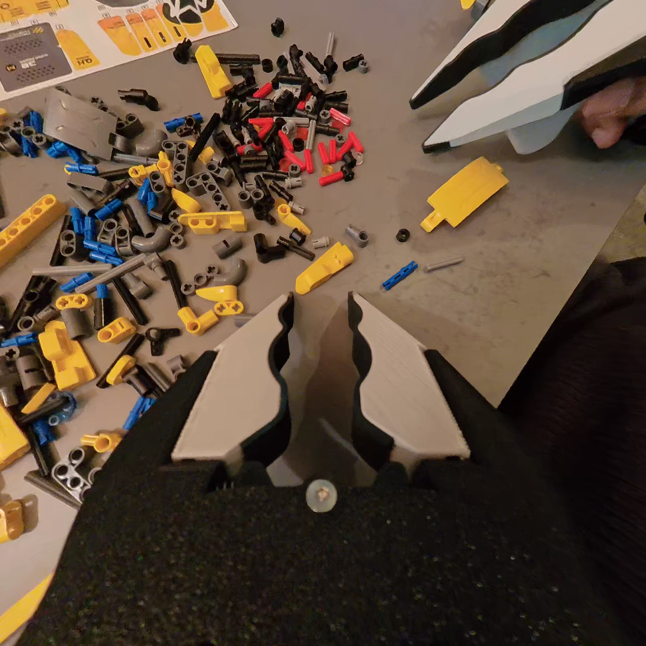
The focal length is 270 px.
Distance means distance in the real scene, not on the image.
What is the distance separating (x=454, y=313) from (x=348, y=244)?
7.5cm

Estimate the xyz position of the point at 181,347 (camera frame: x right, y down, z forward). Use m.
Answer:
(-0.076, 0.013, 0.146)

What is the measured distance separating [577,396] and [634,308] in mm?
83

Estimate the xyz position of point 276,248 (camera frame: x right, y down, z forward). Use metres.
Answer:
(-0.027, -0.043, 0.156)

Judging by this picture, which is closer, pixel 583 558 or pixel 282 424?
pixel 282 424

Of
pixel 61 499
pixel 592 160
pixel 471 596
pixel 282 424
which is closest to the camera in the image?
pixel 471 596

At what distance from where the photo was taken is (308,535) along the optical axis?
4.7 cm

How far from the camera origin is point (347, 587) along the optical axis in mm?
41

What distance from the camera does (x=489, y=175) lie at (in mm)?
168

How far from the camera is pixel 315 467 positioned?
136 millimetres

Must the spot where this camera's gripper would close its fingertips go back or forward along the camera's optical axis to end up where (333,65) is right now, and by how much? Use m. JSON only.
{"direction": "forward", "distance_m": 0.037}

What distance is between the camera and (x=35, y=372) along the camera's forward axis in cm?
13.2

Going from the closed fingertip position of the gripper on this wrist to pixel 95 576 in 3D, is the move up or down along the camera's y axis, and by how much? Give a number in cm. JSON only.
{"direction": "down", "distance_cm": 5.6}

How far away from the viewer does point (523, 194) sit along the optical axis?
0.183 meters

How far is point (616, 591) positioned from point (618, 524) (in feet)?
0.087

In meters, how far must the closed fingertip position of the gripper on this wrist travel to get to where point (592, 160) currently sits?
0.220

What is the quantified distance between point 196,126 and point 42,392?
0.172 m

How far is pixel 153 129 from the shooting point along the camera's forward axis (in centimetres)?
17.5

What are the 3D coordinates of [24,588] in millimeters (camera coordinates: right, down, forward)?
(-129, 115, 117)

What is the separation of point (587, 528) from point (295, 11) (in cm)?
37.9

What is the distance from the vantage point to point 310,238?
16.5 cm

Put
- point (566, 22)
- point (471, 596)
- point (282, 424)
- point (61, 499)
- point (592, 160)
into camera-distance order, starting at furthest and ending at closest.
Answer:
point (592, 160) → point (566, 22) → point (61, 499) → point (282, 424) → point (471, 596)

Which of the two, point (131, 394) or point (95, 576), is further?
point (131, 394)

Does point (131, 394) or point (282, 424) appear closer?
point (282, 424)

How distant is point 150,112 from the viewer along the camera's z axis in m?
0.178

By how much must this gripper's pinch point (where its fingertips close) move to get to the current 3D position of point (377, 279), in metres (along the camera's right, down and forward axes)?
(0.033, -0.011, 0.009)

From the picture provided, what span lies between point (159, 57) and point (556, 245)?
0.297 metres
